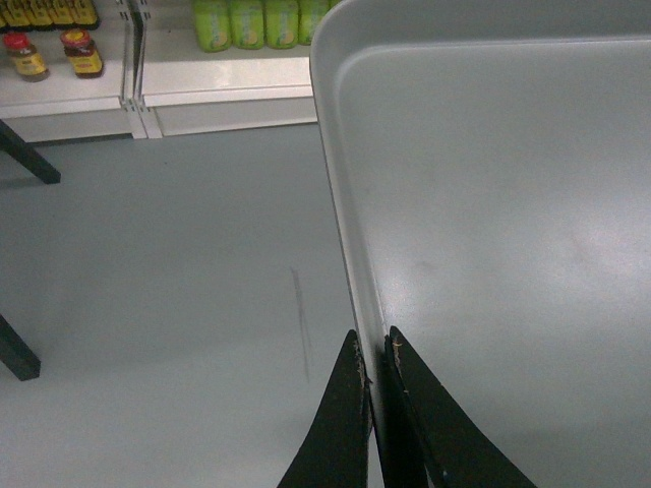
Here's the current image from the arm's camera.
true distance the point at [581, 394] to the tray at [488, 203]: 5.7 cm.
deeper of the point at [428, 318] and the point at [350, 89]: The point at [350, 89].
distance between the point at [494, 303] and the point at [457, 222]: 2.5 cm.
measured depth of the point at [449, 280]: 11.3 cm.
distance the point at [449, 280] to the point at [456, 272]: 0.3 cm.
